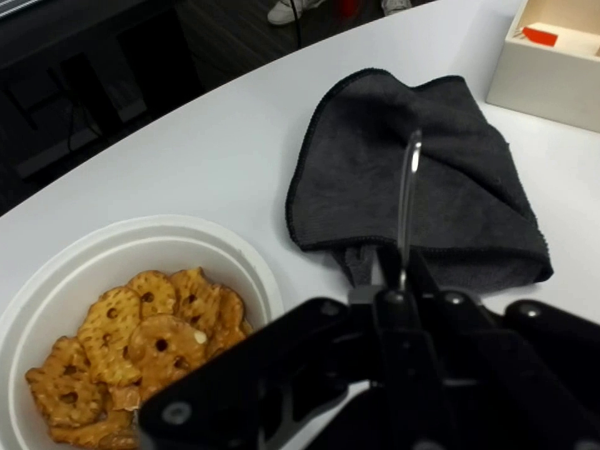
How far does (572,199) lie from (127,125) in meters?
1.407

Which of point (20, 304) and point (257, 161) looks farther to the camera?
point (257, 161)

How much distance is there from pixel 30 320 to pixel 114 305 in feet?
0.139

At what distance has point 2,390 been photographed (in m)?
0.227

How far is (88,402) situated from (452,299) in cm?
20.9

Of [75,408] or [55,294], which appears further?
[55,294]

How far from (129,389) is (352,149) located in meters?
0.215

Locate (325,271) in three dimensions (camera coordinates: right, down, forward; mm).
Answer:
(17, 32, 313)

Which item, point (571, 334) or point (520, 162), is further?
point (520, 162)

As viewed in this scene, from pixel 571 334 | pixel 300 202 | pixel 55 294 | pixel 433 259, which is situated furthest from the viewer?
pixel 300 202

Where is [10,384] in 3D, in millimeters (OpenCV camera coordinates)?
(-144, 79, 233)

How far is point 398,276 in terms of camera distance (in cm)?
14.3

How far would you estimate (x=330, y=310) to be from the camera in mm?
118

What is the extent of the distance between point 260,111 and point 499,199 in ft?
0.708

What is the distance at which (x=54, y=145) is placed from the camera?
1.486 m

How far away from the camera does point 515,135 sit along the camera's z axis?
367 mm

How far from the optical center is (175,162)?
1.248ft

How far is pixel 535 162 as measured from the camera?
1.148ft

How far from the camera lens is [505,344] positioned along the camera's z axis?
9.8 cm

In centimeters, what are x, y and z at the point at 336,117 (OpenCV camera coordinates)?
(2.7, -7.8, 33.3)

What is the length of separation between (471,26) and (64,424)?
465 mm

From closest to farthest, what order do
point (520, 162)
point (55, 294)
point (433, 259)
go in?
point (55, 294) < point (433, 259) < point (520, 162)

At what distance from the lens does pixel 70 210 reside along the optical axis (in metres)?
0.361
